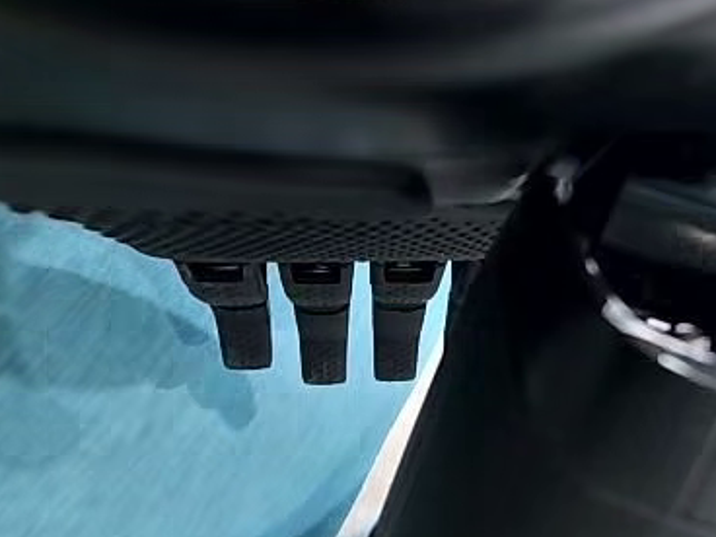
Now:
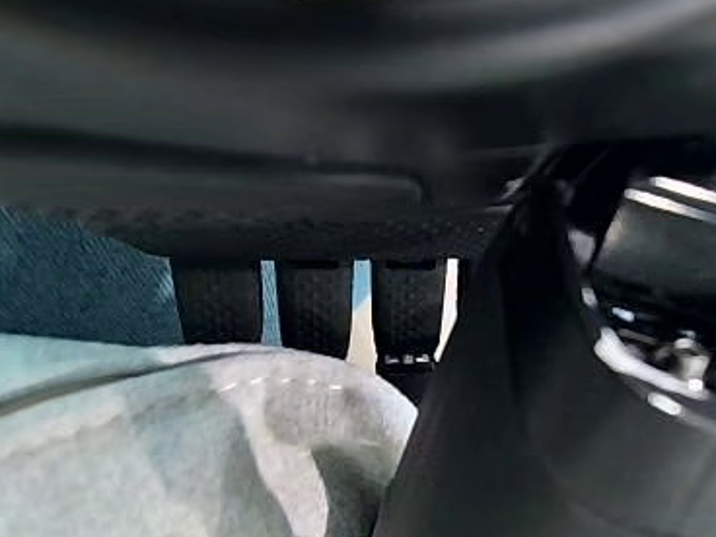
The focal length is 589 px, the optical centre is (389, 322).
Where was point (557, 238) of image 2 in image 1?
on the gripper
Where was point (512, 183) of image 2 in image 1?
on the gripper
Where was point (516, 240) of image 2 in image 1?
on the gripper
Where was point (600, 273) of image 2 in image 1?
on the gripper
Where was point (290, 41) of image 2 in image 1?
on the gripper
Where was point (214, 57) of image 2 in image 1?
on the gripper
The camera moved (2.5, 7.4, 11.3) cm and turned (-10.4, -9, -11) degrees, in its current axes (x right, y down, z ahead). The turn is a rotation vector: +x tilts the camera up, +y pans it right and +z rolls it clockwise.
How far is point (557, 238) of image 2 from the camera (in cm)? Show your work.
Same point in image 1: it moves with the camera, so can't triangulate
Depth by eye ≈ 6.2 cm
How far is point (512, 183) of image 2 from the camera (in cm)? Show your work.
Same point in image 1: it moves with the camera, so can't triangulate
Depth by eye ≈ 6.9 cm
